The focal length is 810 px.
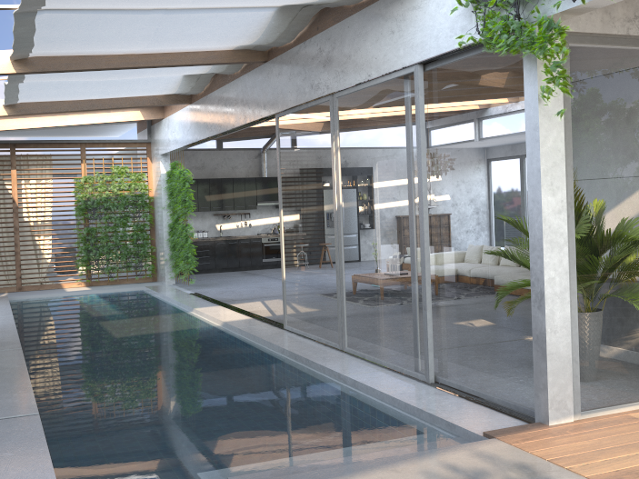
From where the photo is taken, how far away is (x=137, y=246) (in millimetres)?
17623

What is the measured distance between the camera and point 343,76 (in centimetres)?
818

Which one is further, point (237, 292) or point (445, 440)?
point (237, 292)

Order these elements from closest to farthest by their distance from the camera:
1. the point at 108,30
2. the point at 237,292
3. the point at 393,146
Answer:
the point at 393,146 → the point at 108,30 → the point at 237,292

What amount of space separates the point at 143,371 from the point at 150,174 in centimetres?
1014

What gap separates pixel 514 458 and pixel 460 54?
316 cm

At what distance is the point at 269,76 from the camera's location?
10280 millimetres

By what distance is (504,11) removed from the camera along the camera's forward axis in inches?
221

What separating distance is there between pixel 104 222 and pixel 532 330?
13225 millimetres

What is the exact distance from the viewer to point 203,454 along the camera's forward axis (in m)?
5.43

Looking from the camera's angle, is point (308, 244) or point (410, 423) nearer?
point (410, 423)

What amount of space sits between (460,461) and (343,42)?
475cm

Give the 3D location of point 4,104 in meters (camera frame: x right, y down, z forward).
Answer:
(-4.89, -2.10, 12.52)

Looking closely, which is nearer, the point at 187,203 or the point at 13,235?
the point at 187,203

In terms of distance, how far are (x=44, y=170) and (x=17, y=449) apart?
42.5ft

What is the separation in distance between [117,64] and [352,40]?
324cm

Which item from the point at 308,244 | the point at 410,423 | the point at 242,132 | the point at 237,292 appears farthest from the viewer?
the point at 242,132

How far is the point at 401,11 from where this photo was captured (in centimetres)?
698

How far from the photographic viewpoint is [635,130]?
18.8ft

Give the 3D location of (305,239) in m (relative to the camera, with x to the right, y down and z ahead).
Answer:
(-0.16, 0.00, 9.44)

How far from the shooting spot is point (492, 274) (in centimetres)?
611

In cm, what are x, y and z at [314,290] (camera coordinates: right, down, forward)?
(-6, 58, 928)

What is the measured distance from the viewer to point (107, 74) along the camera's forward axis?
1069 centimetres
